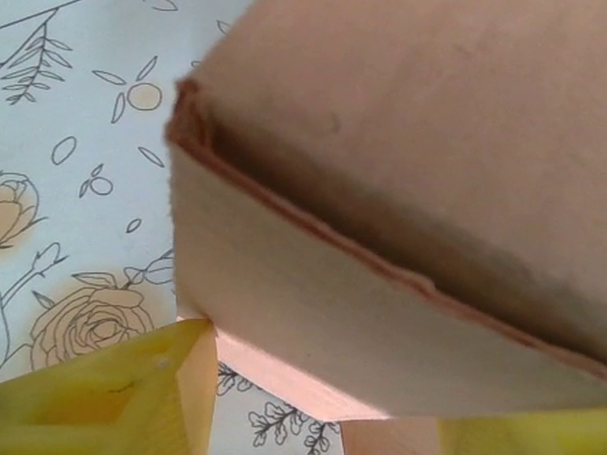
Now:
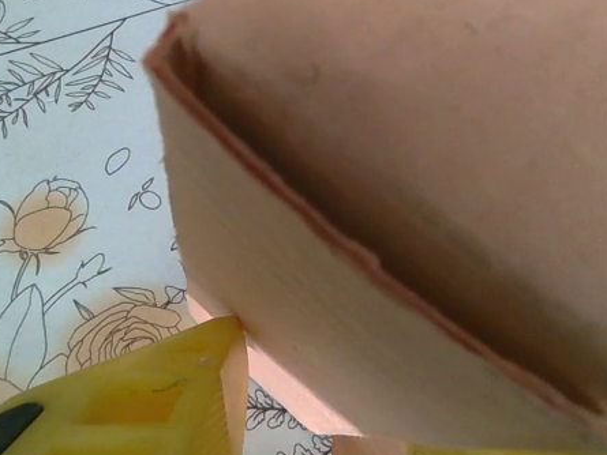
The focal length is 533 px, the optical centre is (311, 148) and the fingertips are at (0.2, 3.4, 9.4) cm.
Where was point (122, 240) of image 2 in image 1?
[76, 227]
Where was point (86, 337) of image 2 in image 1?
[49, 325]
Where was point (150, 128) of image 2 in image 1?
[96, 116]
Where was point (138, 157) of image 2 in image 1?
[85, 145]
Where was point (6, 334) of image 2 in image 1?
out of view
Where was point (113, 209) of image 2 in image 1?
[64, 198]
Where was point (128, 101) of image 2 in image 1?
[70, 90]
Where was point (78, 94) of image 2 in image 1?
[16, 87]
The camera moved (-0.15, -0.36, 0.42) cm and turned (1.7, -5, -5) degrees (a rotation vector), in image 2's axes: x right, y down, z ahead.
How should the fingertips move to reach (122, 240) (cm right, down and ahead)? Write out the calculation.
In image 1: (76, 227)
Lens distortion: small
With the camera's turn undone = (76, 227) rotated by (-1.7, 5, 5) degrees = (122, 222)
Shift in y = 222 - 240 = -18 px
Pixels from centre = 222 - 148 = 74 px
Depth = (focal length · move down - pixels from centre · move ahead) / shift = (533 · (-0.36) - 74 · 0.42) / (-18) = (-191.88 - 31.08) / (-18) = -222.96 / (-18) = 12.4 cm
Right of the camera = (x - centre x) · depth / focal length = (122 - 311) · 12.4 / 533 = -4.4 cm
Down from the camera = (y - centre y) · depth / focal length = (240 - 148) · 12.4 / 533 = 2.1 cm
Offset = (right, down, depth) - fingertips = (-4.4, 2.1, 12.4) - (0.2, 3.4, 9.4) = (-4.6, -1.3, 3.0) cm
Would closing now pinch that exact spot? no
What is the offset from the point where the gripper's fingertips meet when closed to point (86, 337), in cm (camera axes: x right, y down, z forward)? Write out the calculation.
In image 1: (49, 325)
Lens distortion: small
With the camera's turn undone = (49, 325) rotated by (-1.7, 5, 5) degrees = (88, 314)
Shift in y = 314 - 337 = -23 px
Pixels from centre = 314 - 148 = 166 px
Depth = (focal length · move down - pixels from centre · move ahead) / shift = (533 · (-0.36) - 166 · 0.42) / (-23) = (-191.88 - 69.72) / (-23) = -261.6 / (-23) = 11.4 cm
Right of the camera = (x - centre x) · depth / focal length = (86 - 311) · 11.4 / 533 = -4.8 cm
Down from the camera = (y - centre y) · depth / focal length = (337 - 148) · 11.4 / 533 = 4.0 cm
Offset = (right, down, depth) - fingertips = (-4.8, 4.0, 11.4) - (0.2, 3.4, 9.4) = (-5.0, 0.6, 2.0) cm
Would closing now pinch that exact spot? no
